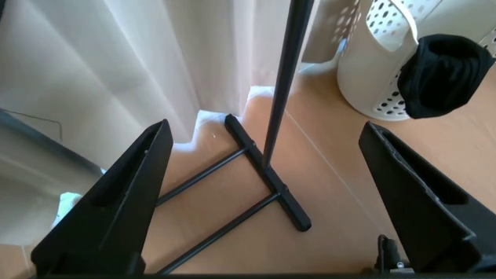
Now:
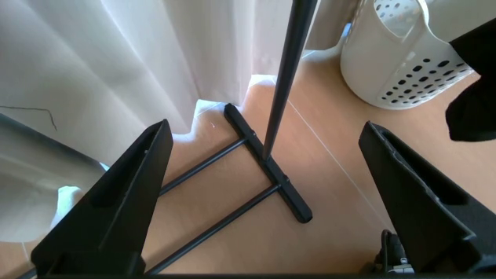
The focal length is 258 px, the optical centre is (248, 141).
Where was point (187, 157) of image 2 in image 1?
[188, 166]
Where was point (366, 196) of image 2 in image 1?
[363, 205]
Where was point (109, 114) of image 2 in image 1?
[114, 122]
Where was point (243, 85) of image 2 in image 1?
[243, 96]
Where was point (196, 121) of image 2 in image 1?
[197, 131]
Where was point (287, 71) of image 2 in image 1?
[285, 79]
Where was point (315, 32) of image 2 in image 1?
[311, 46]
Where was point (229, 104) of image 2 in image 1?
[230, 114]
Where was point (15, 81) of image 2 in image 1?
[29, 88]
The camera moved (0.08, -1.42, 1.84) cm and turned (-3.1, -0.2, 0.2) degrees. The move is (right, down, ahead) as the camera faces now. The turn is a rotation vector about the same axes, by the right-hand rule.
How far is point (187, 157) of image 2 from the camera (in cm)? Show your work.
Same point in image 1: (188, 166)
Lens distortion: small
Corrected for the turn = (188, 166) rotated by (3.1, 0.2, -0.2) degrees = (189, 152)
Shift in y = 152 − 157 = -5 px, too small to triangulate
Estimated depth ≈ 76.5 cm
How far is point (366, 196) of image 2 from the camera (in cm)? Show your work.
Same point in image 1: (363, 205)
Lens distortion: small
Corrected for the turn = (363, 205) rotated by (3.1, 0.2, -0.2) degrees = (363, 190)
Shift in y = 190 − 196 = -6 px, too small to triangulate
Estimated depth ≈ 72.2 cm
